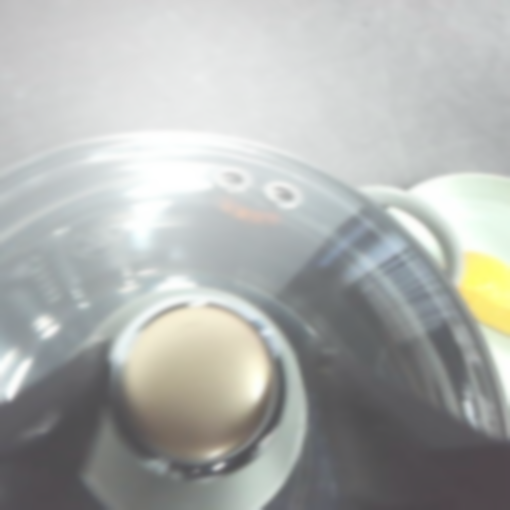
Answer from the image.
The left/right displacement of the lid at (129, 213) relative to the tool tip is 3.6 centimeters left.
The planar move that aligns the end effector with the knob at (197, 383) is 0.3 centimeters left and 0.2 centimeters down.
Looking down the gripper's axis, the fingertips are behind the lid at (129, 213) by 9.5 centimeters.
